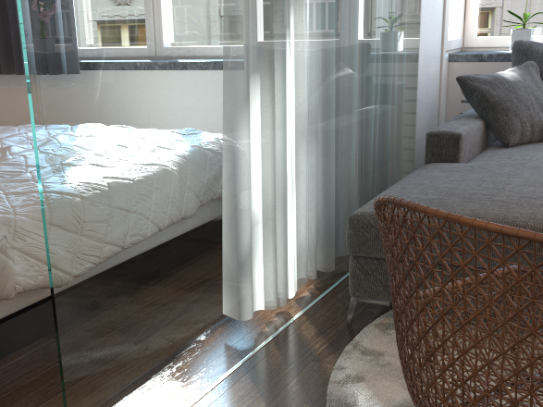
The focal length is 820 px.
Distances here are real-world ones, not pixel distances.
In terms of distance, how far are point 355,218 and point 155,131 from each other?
3.22 feet

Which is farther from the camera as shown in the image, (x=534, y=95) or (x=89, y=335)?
(x=534, y=95)

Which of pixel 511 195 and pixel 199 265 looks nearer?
pixel 199 265

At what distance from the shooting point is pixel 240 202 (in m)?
2.49

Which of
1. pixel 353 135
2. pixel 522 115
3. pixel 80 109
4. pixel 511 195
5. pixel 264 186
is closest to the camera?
pixel 80 109

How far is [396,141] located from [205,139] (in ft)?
6.08

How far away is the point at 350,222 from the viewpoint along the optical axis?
2809 mm

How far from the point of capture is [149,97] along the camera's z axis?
1998mm

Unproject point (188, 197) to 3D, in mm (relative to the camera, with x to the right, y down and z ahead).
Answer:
(-223, -15, 2198)

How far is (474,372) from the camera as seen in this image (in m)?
1.45

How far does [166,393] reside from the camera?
2.16m

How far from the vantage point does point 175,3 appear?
2.08 m

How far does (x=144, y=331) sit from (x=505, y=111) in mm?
2439

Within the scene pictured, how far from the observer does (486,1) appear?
6047 cm

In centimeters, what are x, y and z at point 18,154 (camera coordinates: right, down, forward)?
(-102, -20, 329)

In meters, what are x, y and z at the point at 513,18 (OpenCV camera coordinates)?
(16.69, -12.56, 59.54)

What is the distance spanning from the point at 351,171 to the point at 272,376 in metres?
1.18

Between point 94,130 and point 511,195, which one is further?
point 511,195

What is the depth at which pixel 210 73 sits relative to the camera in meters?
2.26

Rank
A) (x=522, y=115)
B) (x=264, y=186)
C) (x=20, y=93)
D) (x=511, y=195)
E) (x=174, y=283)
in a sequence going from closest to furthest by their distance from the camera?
(x=174, y=283)
(x=264, y=186)
(x=511, y=195)
(x=522, y=115)
(x=20, y=93)

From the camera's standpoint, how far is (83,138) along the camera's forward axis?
1772 mm

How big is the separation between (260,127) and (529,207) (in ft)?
3.00

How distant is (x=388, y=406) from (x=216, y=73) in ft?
3.39
